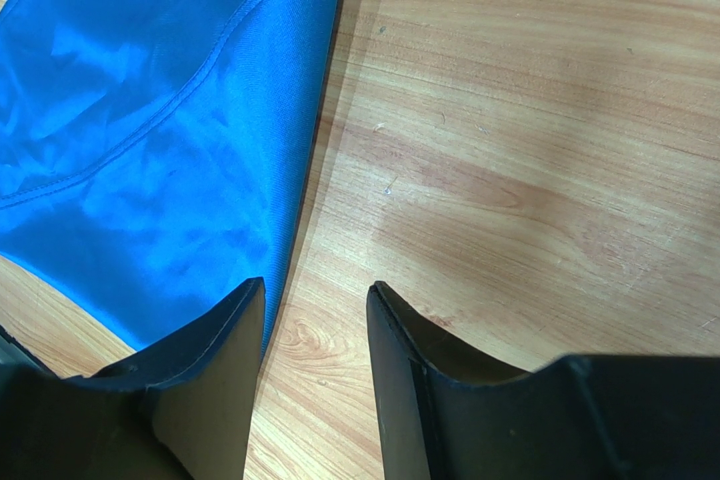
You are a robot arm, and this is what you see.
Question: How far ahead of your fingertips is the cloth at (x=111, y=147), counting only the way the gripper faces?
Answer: approximately 131 millimetres

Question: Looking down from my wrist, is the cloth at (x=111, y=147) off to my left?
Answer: yes

